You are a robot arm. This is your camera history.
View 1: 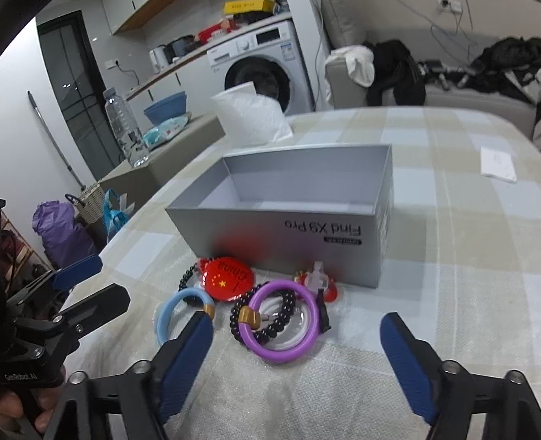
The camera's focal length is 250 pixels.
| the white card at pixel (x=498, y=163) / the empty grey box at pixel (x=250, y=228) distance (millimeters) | 315 |
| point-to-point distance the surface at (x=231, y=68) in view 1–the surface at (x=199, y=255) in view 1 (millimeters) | 1492 |
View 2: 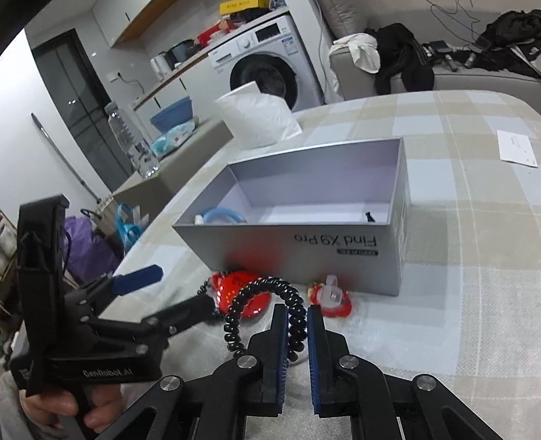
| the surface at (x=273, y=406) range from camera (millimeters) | 59 |
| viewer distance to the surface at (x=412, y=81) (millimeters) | 868 |
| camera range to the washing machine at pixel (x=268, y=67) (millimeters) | 1303 |
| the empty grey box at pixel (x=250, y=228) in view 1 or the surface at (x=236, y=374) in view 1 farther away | empty grey box at pixel (x=250, y=228) in view 1 |
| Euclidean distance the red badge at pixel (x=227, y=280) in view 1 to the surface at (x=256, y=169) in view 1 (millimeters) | 127 |
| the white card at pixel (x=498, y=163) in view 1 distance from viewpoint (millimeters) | 216 |
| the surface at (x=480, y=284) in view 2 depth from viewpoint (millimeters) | 114 |
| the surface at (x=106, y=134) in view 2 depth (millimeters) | 1871 |
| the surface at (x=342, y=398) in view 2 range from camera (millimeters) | 58 |
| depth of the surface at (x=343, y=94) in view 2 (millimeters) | 1095 |
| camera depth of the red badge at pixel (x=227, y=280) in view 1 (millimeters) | 192 |
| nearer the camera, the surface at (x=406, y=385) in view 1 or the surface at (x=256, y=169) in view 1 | surface at (x=406, y=385) in view 1 |
